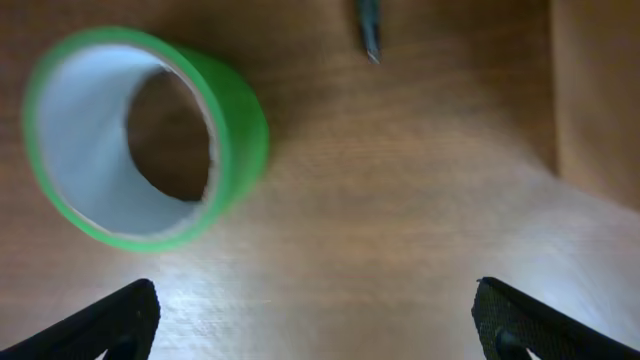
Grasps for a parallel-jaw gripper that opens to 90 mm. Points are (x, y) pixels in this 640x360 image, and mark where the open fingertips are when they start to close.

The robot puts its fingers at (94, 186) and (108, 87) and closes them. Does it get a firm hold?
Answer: No

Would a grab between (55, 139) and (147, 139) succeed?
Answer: Yes

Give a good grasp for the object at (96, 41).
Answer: [[185, 184], [202, 245]]

